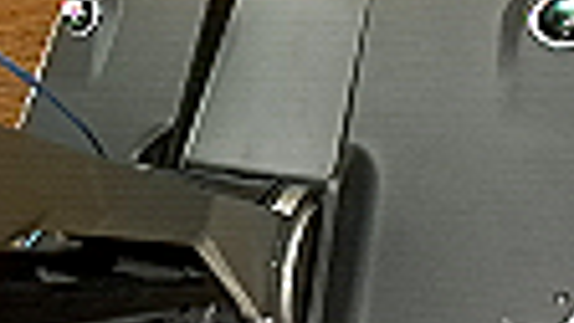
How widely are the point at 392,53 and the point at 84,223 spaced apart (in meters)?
0.321

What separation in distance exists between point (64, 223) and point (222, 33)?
15.18 inches

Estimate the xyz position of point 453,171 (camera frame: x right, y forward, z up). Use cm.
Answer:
(14.3, 39.7, -0.8)

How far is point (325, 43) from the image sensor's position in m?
0.506

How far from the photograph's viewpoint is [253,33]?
0.543 m

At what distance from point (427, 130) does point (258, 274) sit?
19.5 cm

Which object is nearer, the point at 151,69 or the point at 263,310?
the point at 263,310

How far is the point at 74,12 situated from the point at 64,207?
1.491 ft

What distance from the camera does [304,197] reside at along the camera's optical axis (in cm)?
38.4

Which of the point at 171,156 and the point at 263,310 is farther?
the point at 171,156

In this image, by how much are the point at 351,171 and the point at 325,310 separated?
0.386 ft

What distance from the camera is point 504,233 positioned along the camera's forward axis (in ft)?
1.246

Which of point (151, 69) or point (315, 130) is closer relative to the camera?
point (315, 130)

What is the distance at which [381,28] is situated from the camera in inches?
17.67

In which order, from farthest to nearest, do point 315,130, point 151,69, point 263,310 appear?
point 151,69 → point 315,130 → point 263,310

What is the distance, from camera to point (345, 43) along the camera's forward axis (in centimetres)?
49.6

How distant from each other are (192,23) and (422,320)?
392 millimetres

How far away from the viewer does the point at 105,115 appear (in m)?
0.542

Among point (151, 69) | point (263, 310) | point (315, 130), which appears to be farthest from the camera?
point (151, 69)

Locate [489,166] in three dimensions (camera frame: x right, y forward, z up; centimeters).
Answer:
(17.1, 39.2, -0.4)

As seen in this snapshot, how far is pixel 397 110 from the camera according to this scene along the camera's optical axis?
0.421 m

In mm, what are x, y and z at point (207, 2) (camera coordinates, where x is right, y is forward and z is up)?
(-93, 531, 186)

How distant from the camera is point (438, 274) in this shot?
38.2cm
